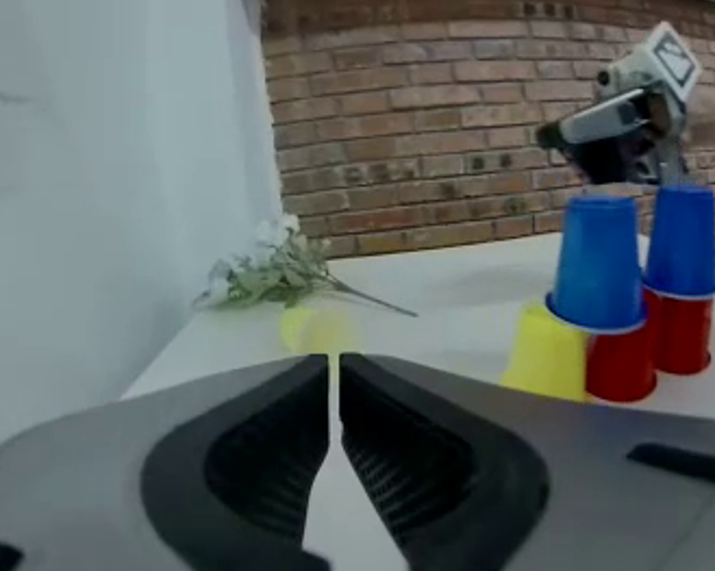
**Question:** Does the camera see the point at [366, 105] at a greater distance than the point at [461, 433]? True or false?
**Answer:** true

**Question:** Tell which is farther away: the point at [135, 394] or the point at [177, 140]. Tell me briefly.
**Answer:** The point at [177, 140] is the more distant one.

**Question:** How do the point at [626, 315] and the point at [305, 283] compare, which is closer to the camera? Tell me briefly.
**Answer:** The nearer one is the point at [626, 315].

**Question:** Let me know the depth of the point at [435, 437]. Measure in centimetres. Roughly is fine. Tell me briefly.
**Answer:** 8 cm from the camera.

